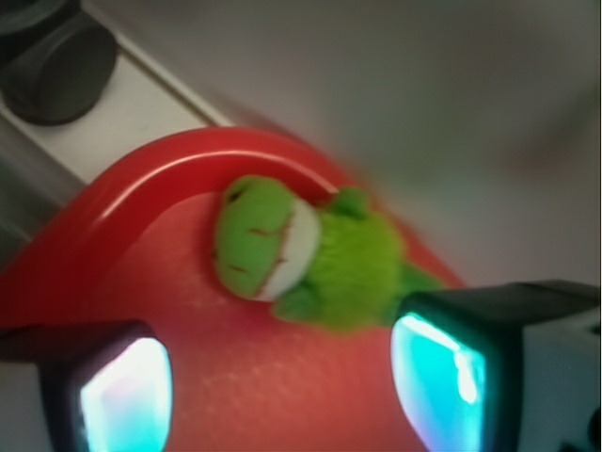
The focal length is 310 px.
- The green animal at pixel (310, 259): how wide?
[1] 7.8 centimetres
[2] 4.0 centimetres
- [2]
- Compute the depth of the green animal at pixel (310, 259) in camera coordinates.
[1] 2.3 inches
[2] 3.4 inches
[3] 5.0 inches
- [2]
